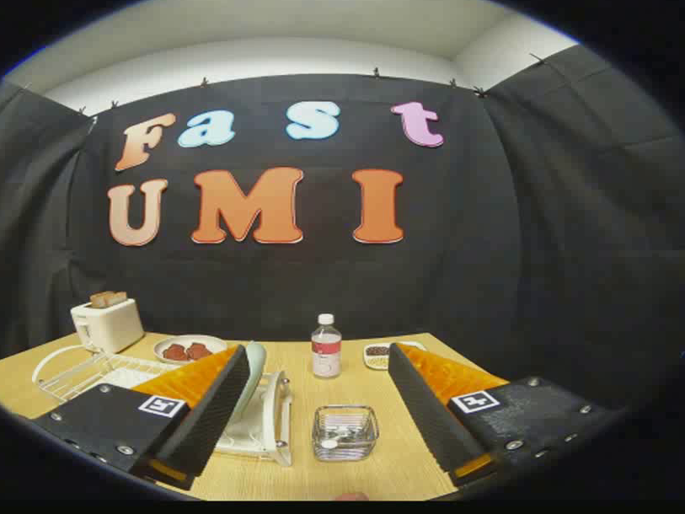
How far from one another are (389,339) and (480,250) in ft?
1.373

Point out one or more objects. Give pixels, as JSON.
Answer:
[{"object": "basket", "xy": [344, 432]}]

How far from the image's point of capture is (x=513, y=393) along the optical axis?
6.9cm

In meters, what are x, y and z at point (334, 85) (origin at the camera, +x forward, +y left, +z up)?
(0.743, 0.003, 0.645)

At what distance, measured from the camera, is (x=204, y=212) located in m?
0.700

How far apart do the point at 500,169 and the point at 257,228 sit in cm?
82.1

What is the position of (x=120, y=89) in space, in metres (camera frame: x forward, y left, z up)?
(0.738, 1.026, 0.942)

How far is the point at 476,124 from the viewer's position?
2.575ft

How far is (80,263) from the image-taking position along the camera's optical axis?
63.4 cm

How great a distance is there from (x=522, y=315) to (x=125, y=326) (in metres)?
1.238

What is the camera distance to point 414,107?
775 millimetres

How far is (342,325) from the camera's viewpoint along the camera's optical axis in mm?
755

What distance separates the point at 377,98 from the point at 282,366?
37.07 inches

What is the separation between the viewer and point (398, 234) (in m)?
0.773

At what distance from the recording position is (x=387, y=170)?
76.5 centimetres
